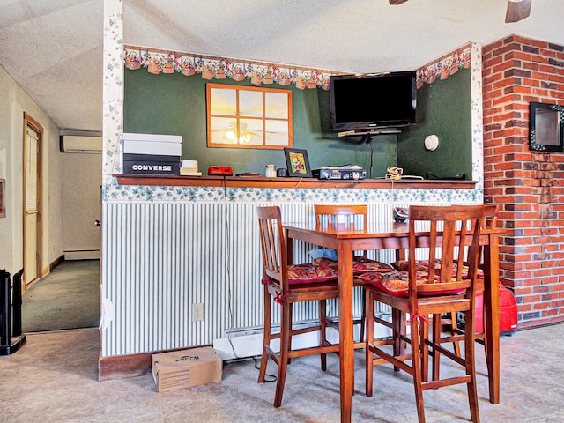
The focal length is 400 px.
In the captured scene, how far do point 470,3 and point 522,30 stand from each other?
79cm

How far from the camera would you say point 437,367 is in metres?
2.36

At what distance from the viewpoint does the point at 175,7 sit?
9.04 ft

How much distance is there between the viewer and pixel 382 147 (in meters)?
4.27

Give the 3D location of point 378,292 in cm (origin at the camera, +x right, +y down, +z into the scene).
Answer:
(49, 41, 204)

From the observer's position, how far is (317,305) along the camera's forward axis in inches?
118

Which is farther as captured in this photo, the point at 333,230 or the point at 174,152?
the point at 174,152

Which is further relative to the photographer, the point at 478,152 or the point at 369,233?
the point at 478,152

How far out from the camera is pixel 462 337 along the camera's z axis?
237 cm

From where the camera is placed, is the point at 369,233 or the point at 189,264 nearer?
the point at 369,233

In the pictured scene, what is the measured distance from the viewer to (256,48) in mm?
3508

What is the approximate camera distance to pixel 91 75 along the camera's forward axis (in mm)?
4258

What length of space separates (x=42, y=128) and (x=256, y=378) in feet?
17.4

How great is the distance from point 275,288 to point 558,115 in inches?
119

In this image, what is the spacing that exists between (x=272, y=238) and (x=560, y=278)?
9.43 feet

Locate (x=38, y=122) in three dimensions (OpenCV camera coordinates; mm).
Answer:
(-3450, -1266, 5625)

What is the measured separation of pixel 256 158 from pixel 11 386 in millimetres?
2556

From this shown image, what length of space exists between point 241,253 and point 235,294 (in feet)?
0.95

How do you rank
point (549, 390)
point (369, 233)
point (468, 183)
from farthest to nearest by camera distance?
point (468, 183) → point (549, 390) → point (369, 233)

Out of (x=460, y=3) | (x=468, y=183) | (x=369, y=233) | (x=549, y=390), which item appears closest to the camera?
(x=369, y=233)

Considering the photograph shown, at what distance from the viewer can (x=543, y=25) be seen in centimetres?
310

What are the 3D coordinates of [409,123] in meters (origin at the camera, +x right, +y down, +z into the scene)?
(1.17, -0.81, 3.66)

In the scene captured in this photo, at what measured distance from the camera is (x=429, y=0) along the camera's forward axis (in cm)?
269
